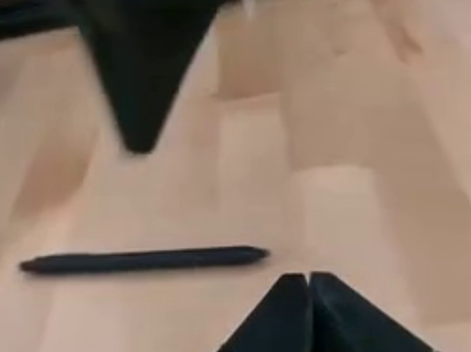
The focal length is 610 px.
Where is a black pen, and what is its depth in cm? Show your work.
Pixel: (142, 256)
Edges: (19, 266), (268, 255)
Size in pixels = sqrt((268 - 19)**2 + (266 - 255)**2) = 249 px
True size ~ 14.6 cm
Distance = focal length * true size / size in pixels = 610 * 14.6 / 249 = 35.8 cm
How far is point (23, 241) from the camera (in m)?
0.384
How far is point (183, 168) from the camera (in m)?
0.411
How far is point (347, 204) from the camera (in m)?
0.357
